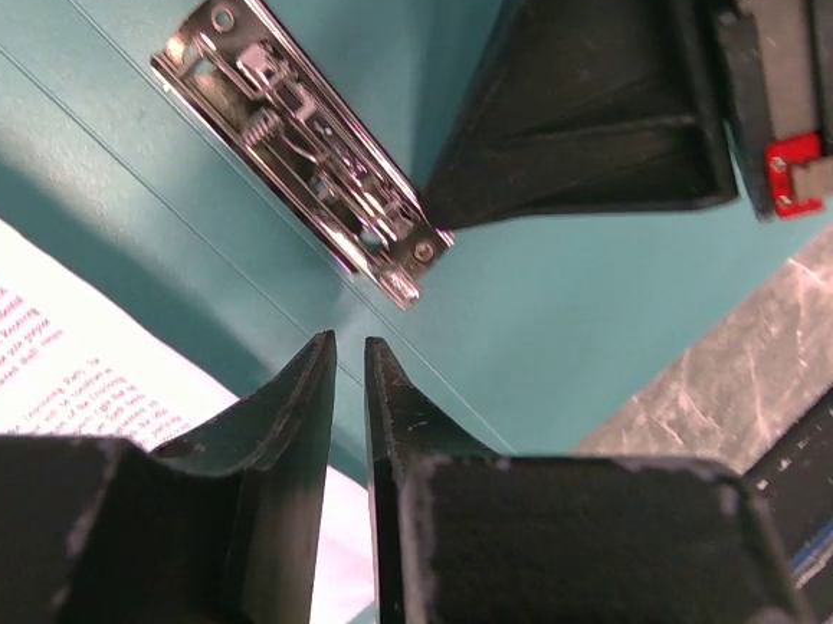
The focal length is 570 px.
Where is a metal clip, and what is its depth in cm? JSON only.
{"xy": [233, 63], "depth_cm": 15.0}
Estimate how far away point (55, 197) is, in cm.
15.1
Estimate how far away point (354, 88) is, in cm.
16.0
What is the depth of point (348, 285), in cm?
18.0
